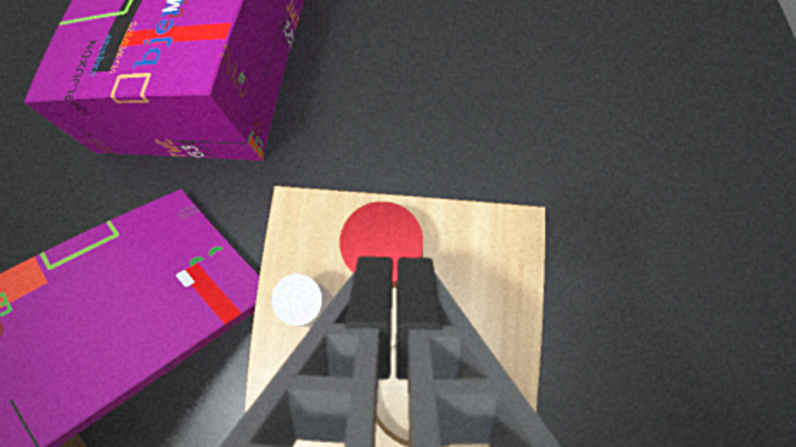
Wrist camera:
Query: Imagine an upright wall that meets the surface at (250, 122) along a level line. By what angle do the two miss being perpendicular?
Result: 90°
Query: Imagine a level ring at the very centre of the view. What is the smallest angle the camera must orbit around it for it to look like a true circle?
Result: 15°
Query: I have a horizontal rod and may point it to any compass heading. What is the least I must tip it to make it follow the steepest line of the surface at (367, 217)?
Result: 0°
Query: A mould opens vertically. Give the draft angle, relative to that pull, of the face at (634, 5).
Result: 90°
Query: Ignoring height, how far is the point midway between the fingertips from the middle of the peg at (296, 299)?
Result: 0.03 m
